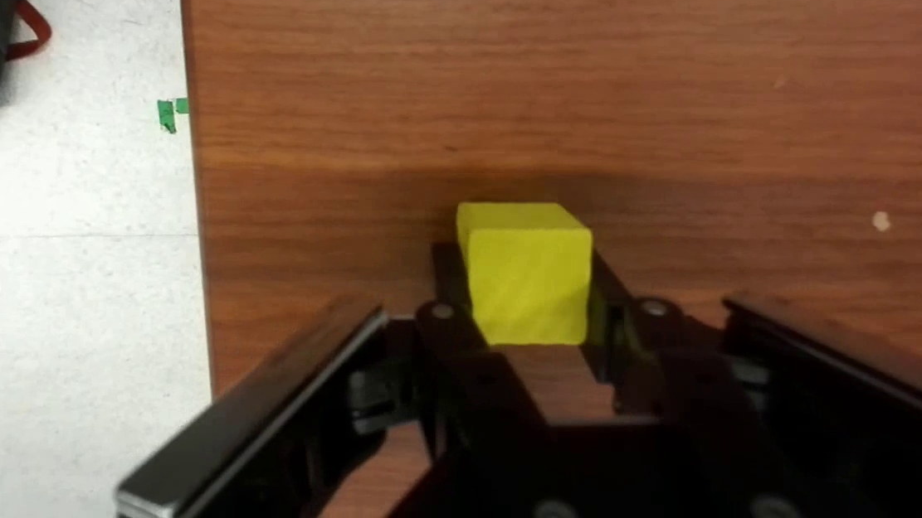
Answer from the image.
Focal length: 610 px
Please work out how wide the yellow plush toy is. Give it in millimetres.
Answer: 29 millimeters.
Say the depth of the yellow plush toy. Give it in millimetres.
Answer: 143 millimeters.
